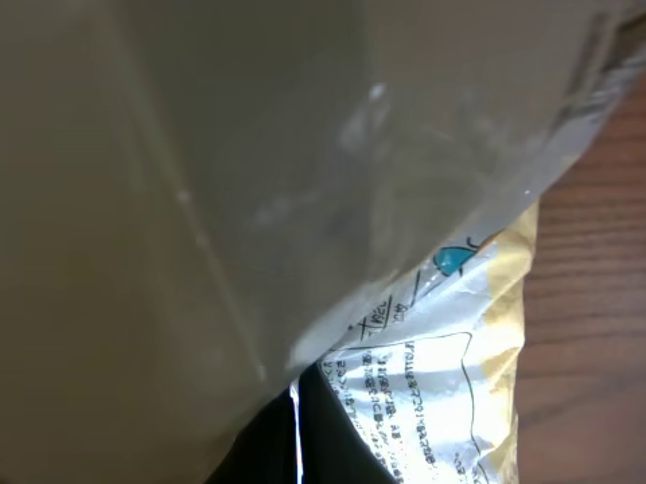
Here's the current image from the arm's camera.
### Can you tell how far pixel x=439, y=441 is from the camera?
0.125m.

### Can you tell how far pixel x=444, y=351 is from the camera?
0.119m.

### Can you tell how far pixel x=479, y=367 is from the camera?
0.123m.

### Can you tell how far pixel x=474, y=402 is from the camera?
0.125m.

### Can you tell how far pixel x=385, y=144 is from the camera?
0.111m.

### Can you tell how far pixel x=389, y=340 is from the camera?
0.115m.

